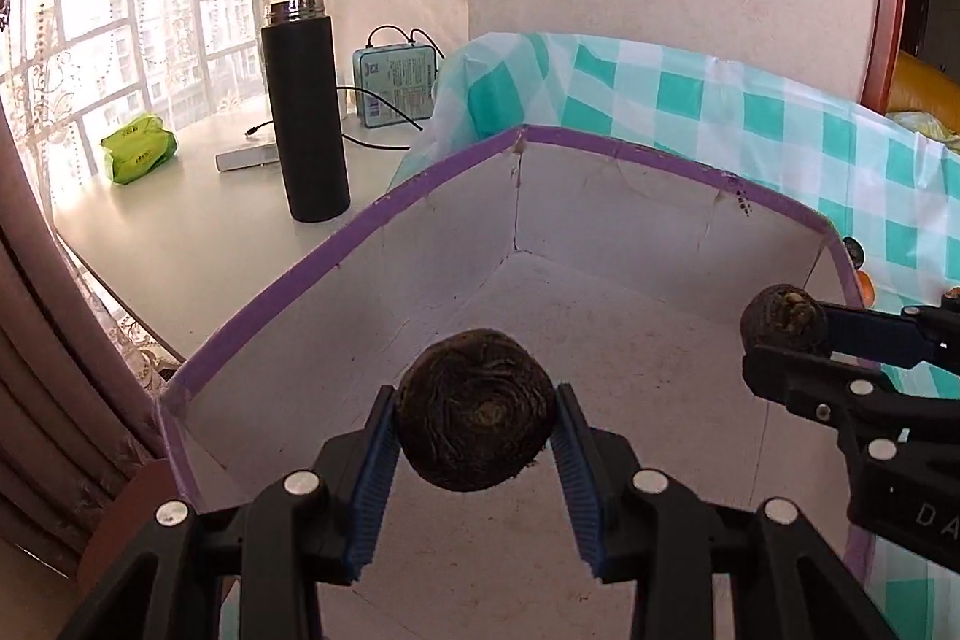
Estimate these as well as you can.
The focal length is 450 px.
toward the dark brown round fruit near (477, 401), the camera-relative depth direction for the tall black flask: closer
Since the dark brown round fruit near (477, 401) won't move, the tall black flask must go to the right in the image to meet it.
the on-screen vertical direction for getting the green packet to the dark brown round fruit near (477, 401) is down
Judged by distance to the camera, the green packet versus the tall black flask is farther.
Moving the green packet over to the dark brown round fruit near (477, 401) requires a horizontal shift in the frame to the right.
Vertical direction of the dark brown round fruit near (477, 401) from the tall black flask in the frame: down
